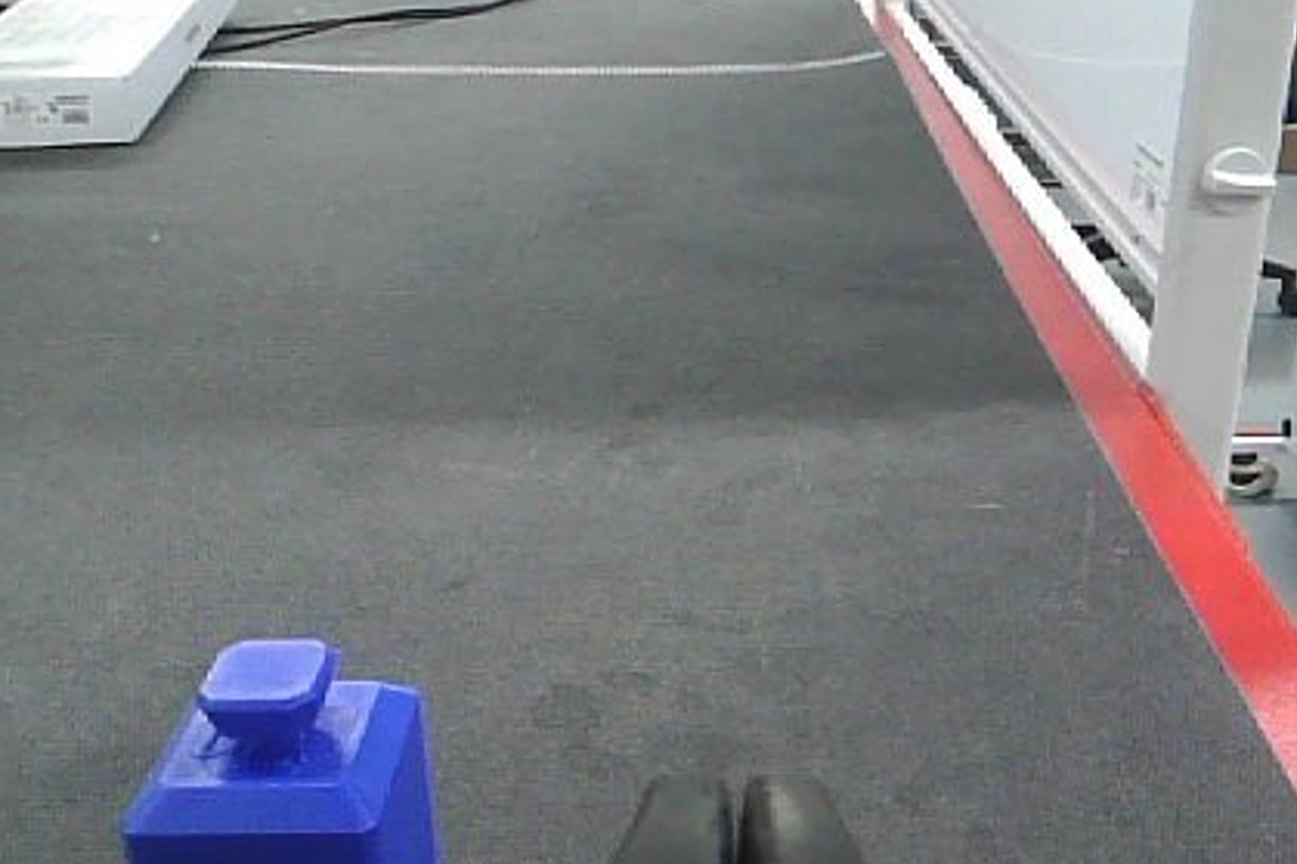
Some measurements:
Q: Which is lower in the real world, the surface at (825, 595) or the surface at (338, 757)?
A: surface at (825, 595)
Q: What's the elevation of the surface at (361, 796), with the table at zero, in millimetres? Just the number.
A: 73
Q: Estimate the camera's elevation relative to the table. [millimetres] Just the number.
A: 244
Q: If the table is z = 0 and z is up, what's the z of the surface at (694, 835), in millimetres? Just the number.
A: 177
